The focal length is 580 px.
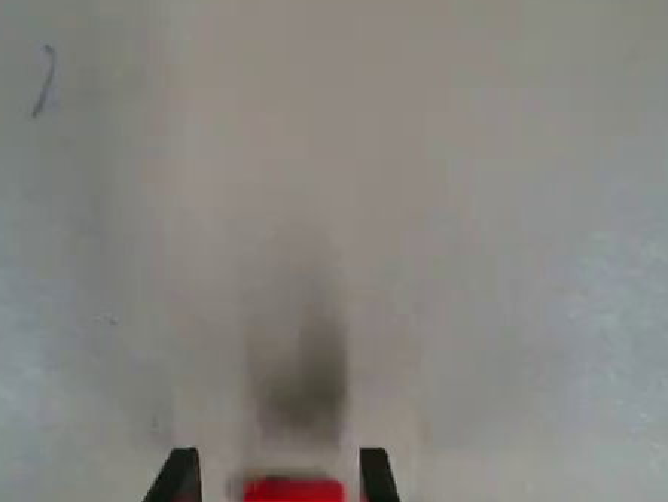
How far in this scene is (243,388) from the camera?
0.171 meters

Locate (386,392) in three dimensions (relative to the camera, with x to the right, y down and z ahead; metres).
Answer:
(0.015, 0.042, 0.170)

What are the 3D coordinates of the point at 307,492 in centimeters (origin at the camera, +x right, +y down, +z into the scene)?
(-0.8, 7.2, 16.9)

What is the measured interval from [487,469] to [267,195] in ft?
0.344

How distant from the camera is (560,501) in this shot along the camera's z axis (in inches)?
6.77

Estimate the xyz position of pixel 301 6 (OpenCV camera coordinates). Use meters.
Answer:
(-0.009, -0.067, 0.161)

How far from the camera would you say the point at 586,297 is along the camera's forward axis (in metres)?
0.166

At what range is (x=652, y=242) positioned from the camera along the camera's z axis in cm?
16.4

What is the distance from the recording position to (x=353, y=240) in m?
0.166

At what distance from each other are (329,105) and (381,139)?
0.017 m

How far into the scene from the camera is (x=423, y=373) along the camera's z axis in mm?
169

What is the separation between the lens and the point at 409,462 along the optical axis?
17.2 centimetres

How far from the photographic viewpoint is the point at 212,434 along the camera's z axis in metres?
0.173

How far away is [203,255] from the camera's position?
0.550ft

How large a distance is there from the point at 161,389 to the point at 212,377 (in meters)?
0.016

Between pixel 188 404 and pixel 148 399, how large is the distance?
1.3cm

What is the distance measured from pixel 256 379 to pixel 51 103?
100 millimetres

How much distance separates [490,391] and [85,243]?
0.127 m
